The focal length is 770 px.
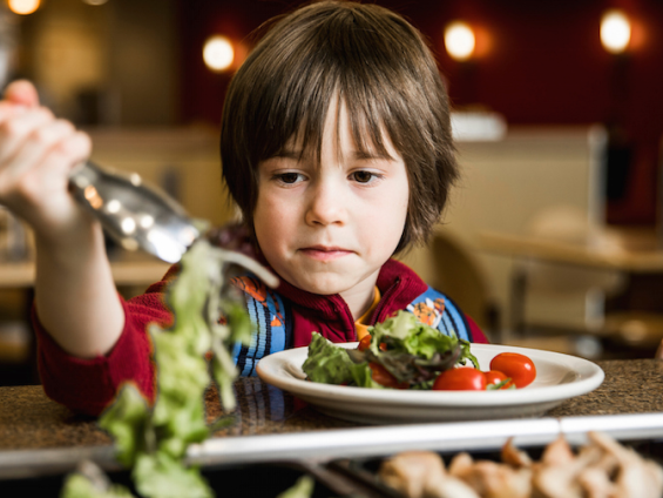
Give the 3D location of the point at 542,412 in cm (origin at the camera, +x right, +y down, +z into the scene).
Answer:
(21, 16, 78)

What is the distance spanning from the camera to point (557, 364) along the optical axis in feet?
3.04

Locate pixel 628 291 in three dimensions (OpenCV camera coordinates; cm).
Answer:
(275, 40, 716)

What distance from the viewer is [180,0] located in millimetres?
11559

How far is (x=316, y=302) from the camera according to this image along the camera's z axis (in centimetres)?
118

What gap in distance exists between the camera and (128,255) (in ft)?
10.7

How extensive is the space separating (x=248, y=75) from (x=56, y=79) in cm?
1087

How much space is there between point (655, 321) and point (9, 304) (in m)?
4.02

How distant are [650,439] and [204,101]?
11.1m

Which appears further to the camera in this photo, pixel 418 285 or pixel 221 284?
pixel 418 285

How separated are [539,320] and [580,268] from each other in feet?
5.37

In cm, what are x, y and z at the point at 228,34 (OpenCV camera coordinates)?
(-148, -308, 1105)

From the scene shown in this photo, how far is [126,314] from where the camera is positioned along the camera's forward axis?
75cm

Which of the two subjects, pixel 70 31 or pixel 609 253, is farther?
pixel 70 31

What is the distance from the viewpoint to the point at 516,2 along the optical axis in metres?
10.1

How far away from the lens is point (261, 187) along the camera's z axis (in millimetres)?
1137

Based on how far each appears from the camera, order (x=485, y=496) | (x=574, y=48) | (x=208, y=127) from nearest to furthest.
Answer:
(x=485, y=496) → (x=208, y=127) → (x=574, y=48)

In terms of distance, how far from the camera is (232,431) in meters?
0.70

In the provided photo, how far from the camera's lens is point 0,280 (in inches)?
107

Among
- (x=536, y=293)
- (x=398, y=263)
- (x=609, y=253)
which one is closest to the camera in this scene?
(x=398, y=263)

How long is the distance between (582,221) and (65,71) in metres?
8.90

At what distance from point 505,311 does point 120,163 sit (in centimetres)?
339

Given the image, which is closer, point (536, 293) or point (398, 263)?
point (398, 263)
